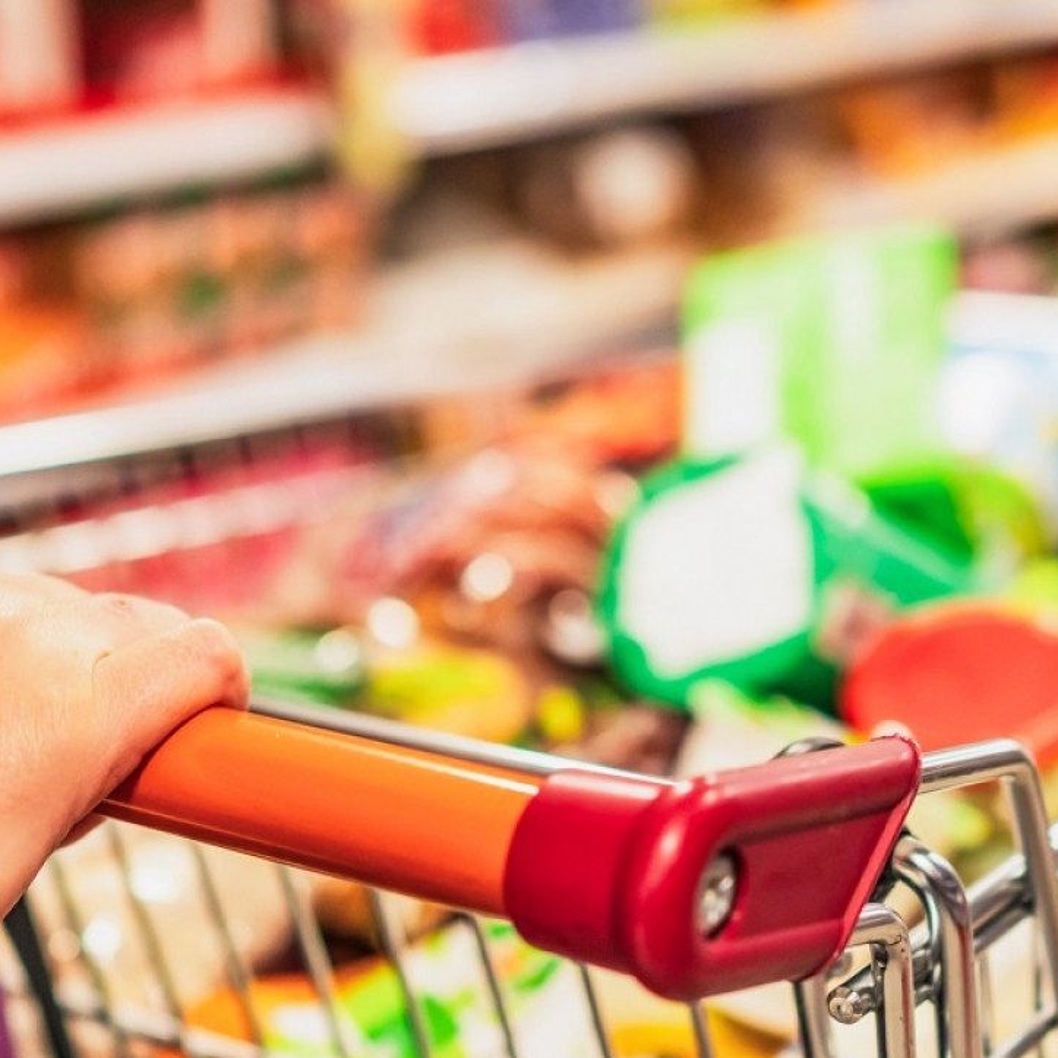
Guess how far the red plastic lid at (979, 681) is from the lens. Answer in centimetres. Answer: The depth is 125.7 centimetres.
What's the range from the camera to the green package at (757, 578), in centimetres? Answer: That's 135.9 centimetres.
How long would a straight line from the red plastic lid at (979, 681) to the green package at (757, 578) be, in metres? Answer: Approximately 0.143 metres.
